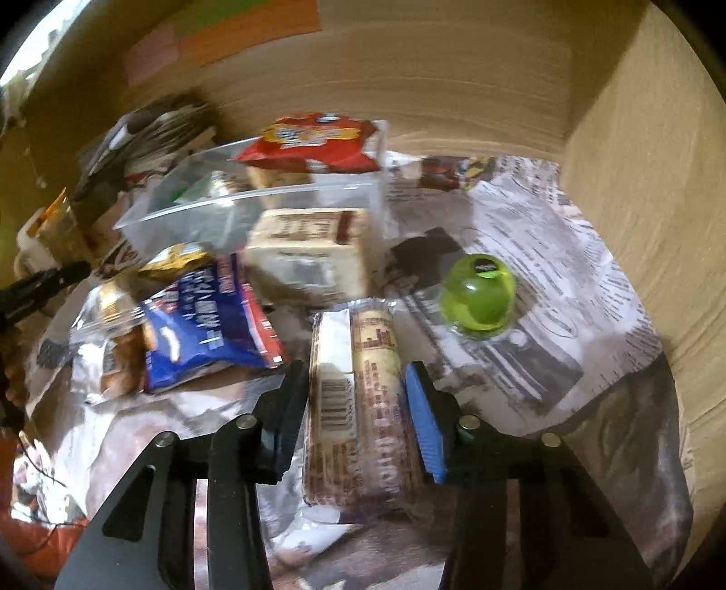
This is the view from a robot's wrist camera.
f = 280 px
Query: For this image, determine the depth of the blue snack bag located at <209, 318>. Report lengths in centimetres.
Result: About 13.5 centimetres.
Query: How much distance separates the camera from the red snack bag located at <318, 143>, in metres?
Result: It's about 0.155 metres away.
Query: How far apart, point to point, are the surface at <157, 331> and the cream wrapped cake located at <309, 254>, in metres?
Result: 0.099 metres or so.
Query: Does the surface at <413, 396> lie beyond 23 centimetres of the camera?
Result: No
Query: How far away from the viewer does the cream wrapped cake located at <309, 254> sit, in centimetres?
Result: Estimated at 15.2 centimetres.
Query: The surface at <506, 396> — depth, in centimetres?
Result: Looks like 11.9 centimetres.
